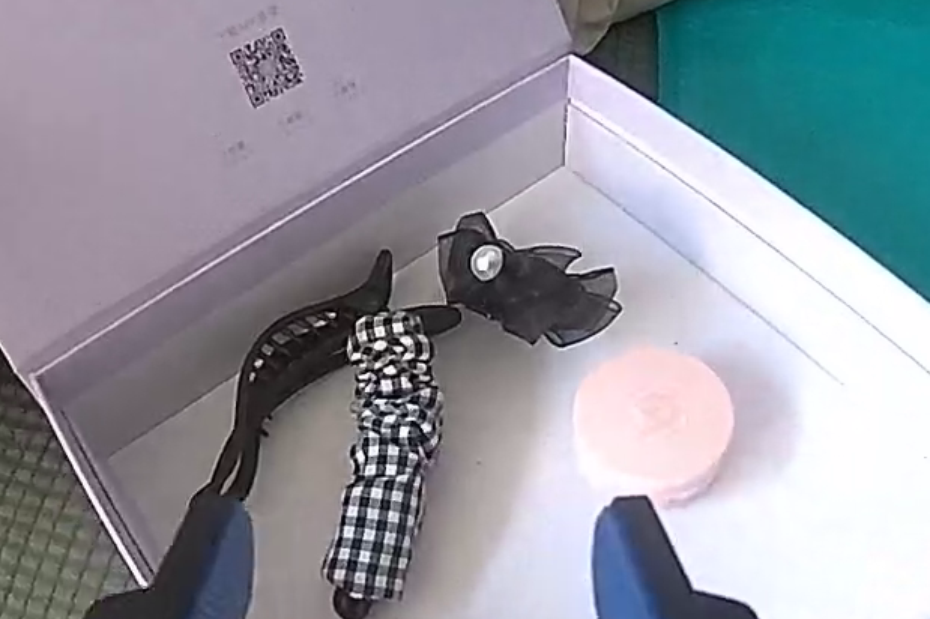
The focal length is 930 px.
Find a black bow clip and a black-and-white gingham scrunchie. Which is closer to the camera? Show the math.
Black bow clip: pixel (529, 289), depth ≈ 29.5 cm
Black-and-white gingham scrunchie: pixel (382, 454), depth ≈ 26.7 cm
Comparison: 26.7 < 29.5
Closer: black-and-white gingham scrunchie
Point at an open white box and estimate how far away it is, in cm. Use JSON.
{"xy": [830, 559], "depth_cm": 25.9}
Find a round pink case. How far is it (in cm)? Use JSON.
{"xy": [657, 427], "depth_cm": 27.1}
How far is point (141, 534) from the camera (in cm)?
27.7
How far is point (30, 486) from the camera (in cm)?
29.8
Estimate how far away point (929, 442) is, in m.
0.272
